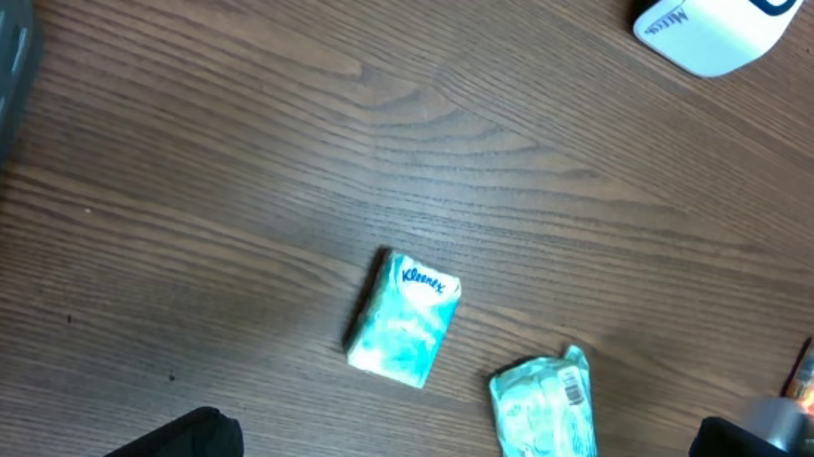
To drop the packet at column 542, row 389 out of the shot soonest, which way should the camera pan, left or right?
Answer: left
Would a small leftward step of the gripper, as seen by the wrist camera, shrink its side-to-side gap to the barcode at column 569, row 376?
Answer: no
